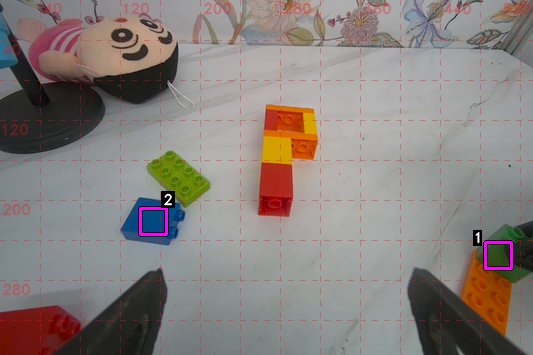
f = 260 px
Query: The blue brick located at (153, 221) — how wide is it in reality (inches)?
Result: 1.6 inches
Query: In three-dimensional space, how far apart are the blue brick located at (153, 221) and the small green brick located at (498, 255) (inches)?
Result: 11.7 inches
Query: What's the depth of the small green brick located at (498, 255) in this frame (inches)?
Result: 8.5 inches
